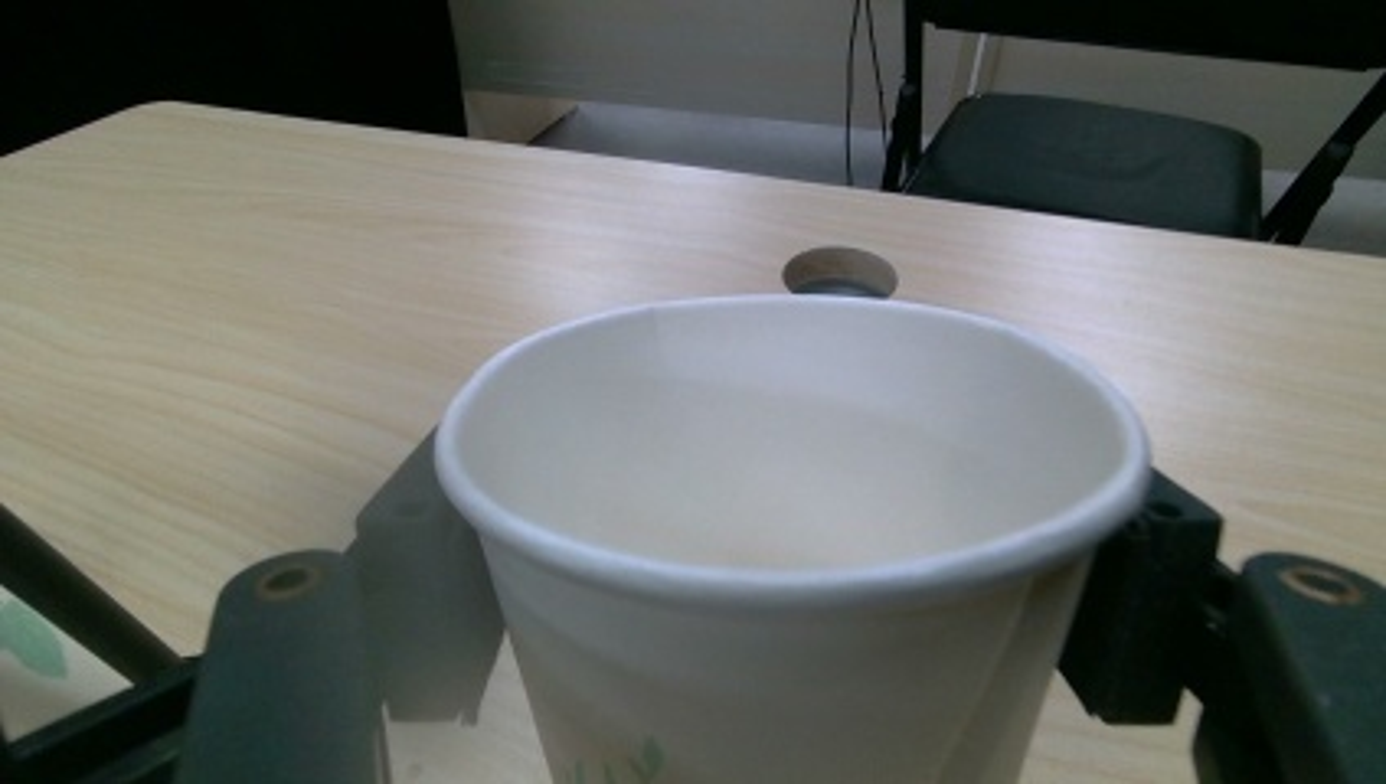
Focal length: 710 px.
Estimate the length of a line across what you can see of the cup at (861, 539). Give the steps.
Physical size ≈ 5.3 cm
Edge pixels: (482, 539), (1103, 539)
Size in the image = 1103 − 482 = 621 px
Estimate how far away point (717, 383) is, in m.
0.108
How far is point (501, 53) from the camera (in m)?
1.577
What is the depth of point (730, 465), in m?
0.113
